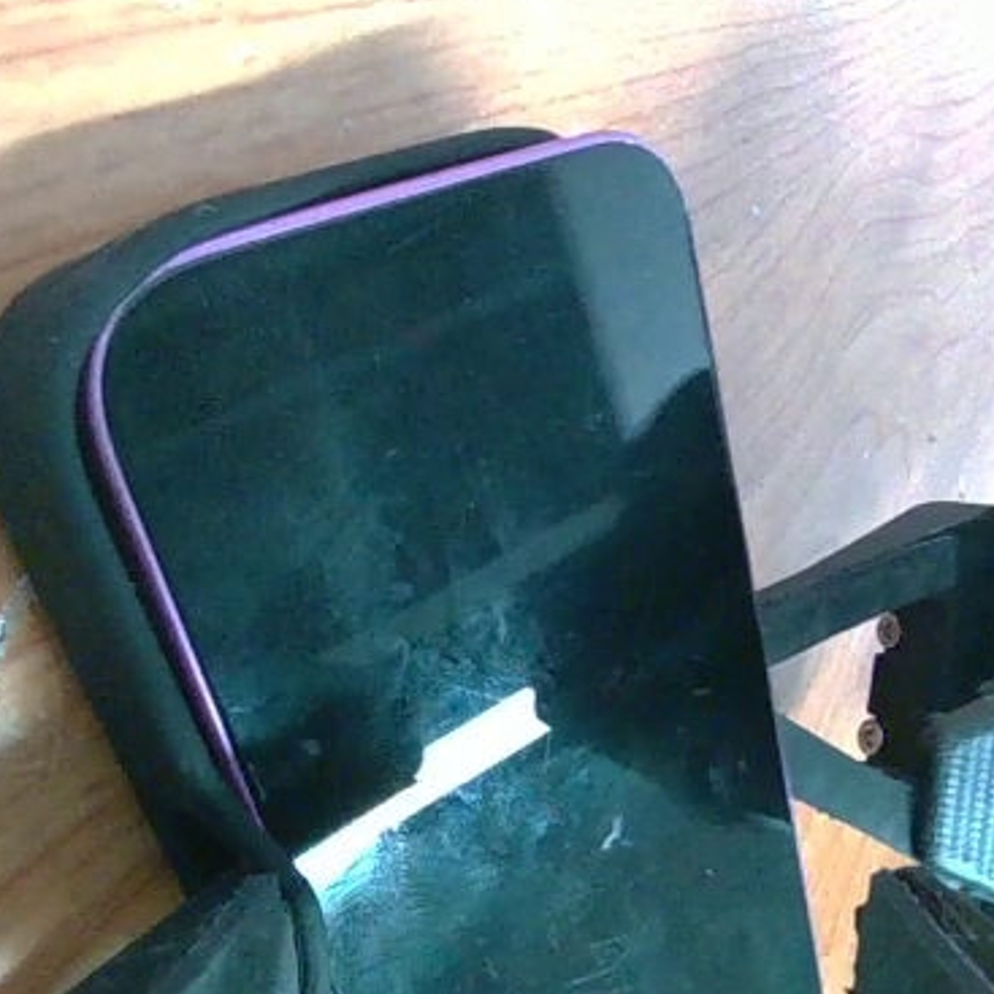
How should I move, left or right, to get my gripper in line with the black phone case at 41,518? Left
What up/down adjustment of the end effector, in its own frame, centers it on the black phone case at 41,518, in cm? 4.1 centimeters up
